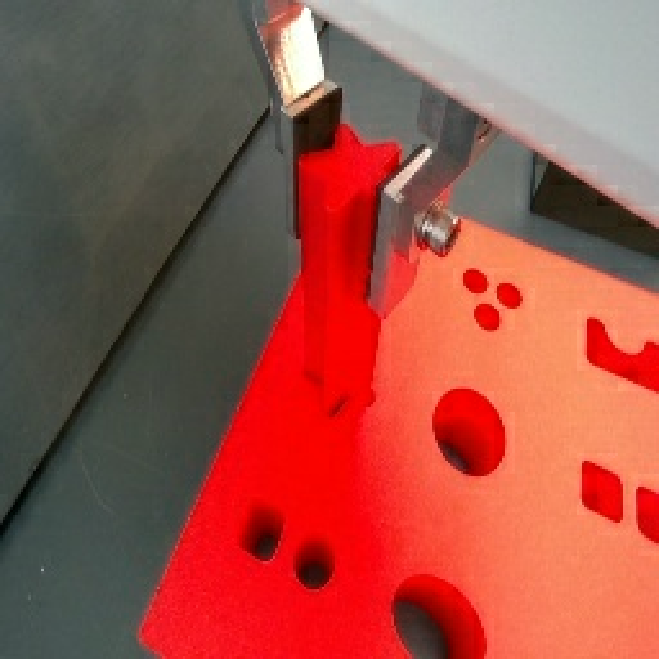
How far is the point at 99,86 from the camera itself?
0.883 ft

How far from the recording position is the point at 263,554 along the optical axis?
0.19m

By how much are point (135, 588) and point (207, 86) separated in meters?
0.28

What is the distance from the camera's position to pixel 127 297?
0.27 metres

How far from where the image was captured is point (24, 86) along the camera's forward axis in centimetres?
23.9

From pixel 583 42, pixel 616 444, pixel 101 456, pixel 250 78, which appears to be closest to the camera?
pixel 583 42

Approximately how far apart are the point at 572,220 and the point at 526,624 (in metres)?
0.26

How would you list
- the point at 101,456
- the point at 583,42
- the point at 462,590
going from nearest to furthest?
1. the point at 583,42
2. the point at 462,590
3. the point at 101,456

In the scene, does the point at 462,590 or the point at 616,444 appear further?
the point at 616,444

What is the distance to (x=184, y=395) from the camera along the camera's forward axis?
0.850 ft

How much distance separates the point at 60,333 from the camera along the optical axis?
24.2 cm

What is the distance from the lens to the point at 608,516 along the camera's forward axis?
0.619 feet

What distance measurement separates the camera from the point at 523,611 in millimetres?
164

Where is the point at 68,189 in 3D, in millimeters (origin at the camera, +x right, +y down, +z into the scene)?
(-159, -68, 251)

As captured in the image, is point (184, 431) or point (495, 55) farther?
point (184, 431)

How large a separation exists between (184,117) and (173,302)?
11.3cm

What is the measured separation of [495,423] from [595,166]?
0.16 meters

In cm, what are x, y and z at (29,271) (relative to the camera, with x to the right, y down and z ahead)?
(-17.1, -2.7, 23.3)

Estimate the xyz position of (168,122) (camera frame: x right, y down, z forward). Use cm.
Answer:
(-11.6, -12.0, 30.5)

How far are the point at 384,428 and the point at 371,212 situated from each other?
9.8 cm

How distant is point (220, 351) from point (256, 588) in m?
0.14

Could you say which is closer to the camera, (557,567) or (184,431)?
(557,567)

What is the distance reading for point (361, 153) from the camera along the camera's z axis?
13.1 centimetres
